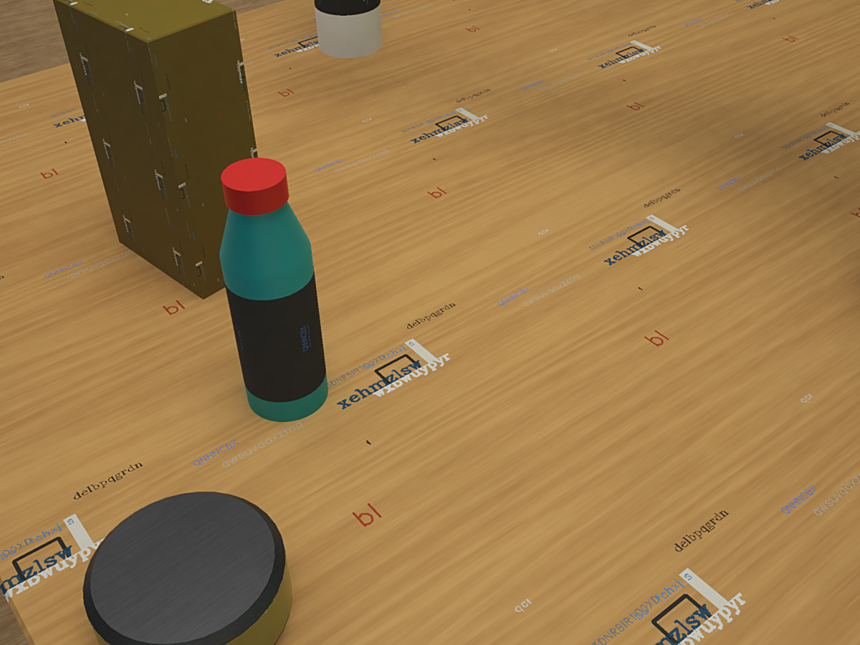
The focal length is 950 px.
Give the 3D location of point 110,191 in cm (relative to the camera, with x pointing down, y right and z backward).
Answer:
(-8.5, -20.8, -62.0)

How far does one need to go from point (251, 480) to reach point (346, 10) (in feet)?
1.660

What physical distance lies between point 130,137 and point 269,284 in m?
0.169

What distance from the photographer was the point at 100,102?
1.854 ft

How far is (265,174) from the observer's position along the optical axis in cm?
44.4

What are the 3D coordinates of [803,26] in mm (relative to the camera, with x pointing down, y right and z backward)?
(-281, 356, -908)

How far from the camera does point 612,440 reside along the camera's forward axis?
0.502m

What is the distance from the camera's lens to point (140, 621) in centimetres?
38.4

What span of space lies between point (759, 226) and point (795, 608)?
0.306 metres

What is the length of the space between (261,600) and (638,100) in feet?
1.838

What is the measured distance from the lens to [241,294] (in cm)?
46.5

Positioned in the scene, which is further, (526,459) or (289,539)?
(526,459)

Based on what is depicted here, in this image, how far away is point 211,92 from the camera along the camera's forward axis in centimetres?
53.5

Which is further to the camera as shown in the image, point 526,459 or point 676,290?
point 676,290

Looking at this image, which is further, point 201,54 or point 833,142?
point 833,142

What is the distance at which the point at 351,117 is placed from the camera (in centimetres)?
78.5

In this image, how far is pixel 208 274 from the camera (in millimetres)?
594

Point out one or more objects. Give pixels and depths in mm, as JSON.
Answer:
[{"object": "box", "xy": [163, 122], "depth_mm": 522}, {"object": "bottle", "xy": [271, 293], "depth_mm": 461}]
